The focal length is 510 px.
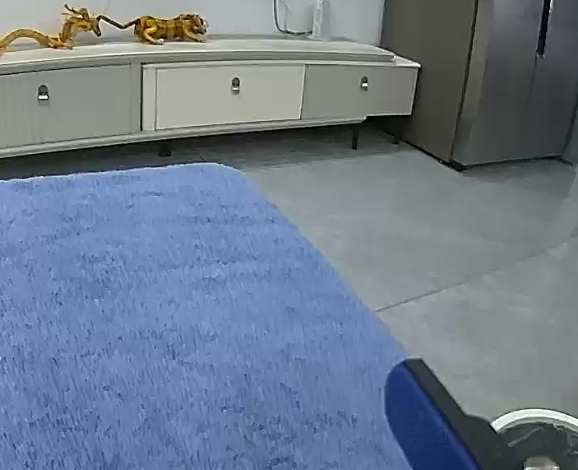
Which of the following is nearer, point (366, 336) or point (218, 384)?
point (218, 384)

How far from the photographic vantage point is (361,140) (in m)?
2.165

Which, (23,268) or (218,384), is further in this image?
(23,268)

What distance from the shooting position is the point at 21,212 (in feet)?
1.280

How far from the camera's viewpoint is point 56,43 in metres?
1.394

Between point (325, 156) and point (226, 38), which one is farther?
point (325, 156)

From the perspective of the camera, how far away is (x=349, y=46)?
197.5 cm

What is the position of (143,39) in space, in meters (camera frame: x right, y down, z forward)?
(-0.467, -0.655, 1.542)

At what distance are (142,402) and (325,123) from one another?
1755 millimetres

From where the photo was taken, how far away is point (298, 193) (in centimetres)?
162.4

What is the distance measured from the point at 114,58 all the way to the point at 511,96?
1581 millimetres

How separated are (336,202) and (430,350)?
2.244 ft

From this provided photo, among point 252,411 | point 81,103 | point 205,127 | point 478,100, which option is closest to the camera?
point 252,411

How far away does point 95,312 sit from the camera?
0.304 meters

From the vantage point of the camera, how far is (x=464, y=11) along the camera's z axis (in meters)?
1.760

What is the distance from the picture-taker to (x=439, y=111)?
2.002 metres

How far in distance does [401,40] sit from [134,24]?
1169 millimetres

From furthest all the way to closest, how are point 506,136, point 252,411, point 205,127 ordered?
point 506,136, point 205,127, point 252,411

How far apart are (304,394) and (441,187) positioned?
5.566 feet

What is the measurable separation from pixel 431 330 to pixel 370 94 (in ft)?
3.773

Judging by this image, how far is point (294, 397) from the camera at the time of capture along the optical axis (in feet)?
0.888

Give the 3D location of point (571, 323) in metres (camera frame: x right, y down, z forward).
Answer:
(0.767, 0.233, 1.185)

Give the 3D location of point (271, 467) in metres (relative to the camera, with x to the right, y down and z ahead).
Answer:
(-0.004, 0.113, 0.227)
